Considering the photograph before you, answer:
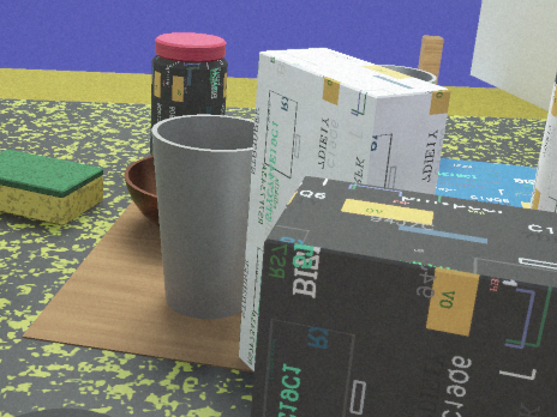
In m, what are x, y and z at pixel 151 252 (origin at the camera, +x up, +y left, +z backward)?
(-0.031, 0.088, -0.565)

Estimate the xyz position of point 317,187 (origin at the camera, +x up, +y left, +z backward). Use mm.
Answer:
(7, -13, -267)

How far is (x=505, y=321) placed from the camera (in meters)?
0.218

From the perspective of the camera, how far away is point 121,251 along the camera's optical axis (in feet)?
1.847

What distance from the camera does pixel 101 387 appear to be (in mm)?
416

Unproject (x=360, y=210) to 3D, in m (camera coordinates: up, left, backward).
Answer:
(0.000, -0.025, -0.251)

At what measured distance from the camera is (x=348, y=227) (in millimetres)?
238

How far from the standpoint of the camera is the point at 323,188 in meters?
0.266

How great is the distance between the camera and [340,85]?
33.8cm

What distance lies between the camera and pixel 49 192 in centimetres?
58.8

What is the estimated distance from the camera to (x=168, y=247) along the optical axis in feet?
1.559

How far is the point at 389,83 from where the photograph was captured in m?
0.342
